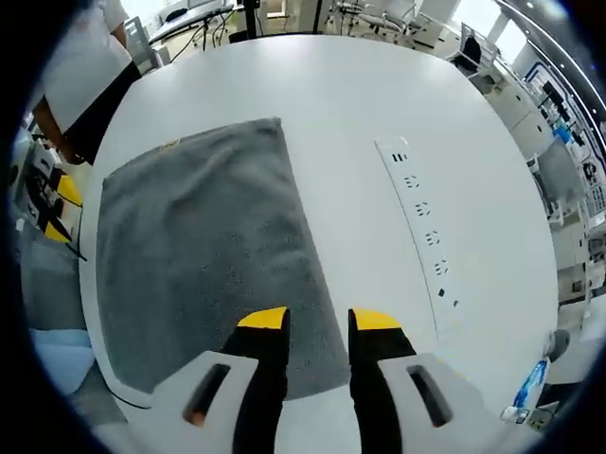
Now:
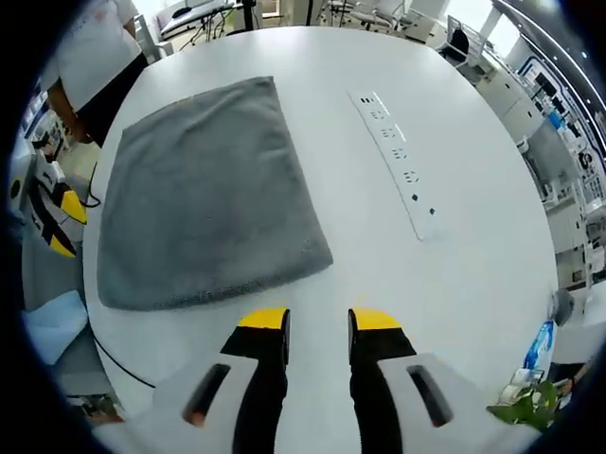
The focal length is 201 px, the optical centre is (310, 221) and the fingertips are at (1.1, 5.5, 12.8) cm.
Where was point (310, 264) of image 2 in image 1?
[326, 382]
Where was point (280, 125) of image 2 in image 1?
[295, 209]
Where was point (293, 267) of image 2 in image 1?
[307, 383]
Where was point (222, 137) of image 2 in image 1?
[218, 220]
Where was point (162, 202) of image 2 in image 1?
[156, 297]
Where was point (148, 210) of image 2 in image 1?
[142, 302]
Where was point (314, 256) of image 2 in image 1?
[332, 371]
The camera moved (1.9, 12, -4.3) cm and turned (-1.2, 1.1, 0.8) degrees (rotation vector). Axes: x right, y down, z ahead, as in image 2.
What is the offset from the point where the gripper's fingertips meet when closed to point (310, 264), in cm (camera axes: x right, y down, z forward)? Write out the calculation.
In image 1: (326, 382)
Lens distortion: too large to triangulate
Estimated depth: about 21.1 cm
Right of the camera = (x - centre x) * depth / focal length = (310 - 310) * 21.1 / 201 = 0.0 cm
Down from the camera = (y - centre y) * depth / focal length = (264 - 221) * 21.1 / 201 = 4.5 cm
From the fingertips = (right, down, depth) - fingertips = (0.0, 4.5, 21.1) - (1.1, 5.5, 12.8) = (-1.1, -1.0, 8.3) cm
If I closed now, would that point be between the fingertips? no
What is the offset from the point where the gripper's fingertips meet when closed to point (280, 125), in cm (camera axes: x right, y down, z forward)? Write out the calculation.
In image 1: (295, 209)
Lens distortion: too large to triangulate
Estimated depth: about 26.8 cm
Right of the camera: about -4.4 cm
Down from the camera: about -14.0 cm
From the fingertips = (right, down, depth) - fingertips = (-4.4, -14.0, 26.8) - (1.1, 5.5, 12.8) = (-5.5, -19.5, 14.0) cm
If I closed now, would that point be between the fingertips? no
